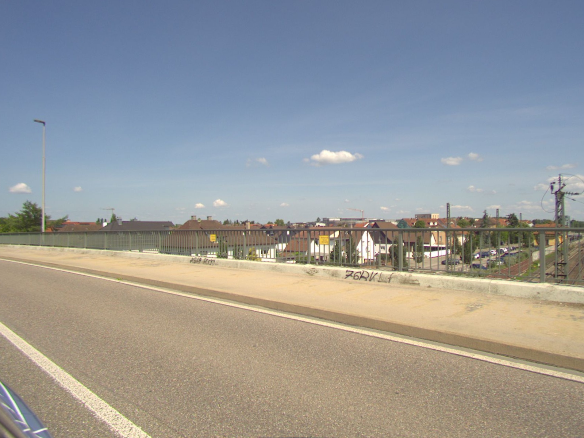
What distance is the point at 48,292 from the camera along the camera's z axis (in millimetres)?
8604

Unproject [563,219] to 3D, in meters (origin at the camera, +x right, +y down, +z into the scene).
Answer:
(14.90, 0.05, 19.68)

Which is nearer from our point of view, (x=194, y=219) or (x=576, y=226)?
(x=576, y=226)

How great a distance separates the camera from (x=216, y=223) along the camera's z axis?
201 ft

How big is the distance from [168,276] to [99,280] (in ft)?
7.74

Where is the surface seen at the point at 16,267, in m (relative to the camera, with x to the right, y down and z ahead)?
(-10.93, 1.89, 14.72)

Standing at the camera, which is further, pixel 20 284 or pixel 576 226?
pixel 20 284

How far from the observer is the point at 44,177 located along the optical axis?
980 inches

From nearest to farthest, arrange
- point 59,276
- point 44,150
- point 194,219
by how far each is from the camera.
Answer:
point 59,276 < point 44,150 < point 194,219

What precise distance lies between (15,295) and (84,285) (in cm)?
151

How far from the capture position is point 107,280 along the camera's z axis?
10139 mm

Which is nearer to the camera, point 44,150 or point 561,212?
point 561,212

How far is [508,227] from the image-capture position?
6.19 metres

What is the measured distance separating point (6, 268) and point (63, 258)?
2.54 m

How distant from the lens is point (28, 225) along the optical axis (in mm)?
38223

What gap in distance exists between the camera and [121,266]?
12.3m

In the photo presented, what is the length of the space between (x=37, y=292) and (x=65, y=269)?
5.09 meters

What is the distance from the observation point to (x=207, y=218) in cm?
6066

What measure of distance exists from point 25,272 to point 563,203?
995 inches

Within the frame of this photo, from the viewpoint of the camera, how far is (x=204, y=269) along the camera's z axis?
432 inches

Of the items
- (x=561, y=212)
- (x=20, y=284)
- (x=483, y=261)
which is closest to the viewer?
(x=483, y=261)

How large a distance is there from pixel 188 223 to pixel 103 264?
147ft

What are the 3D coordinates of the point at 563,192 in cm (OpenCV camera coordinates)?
(1486, -138, 1963)
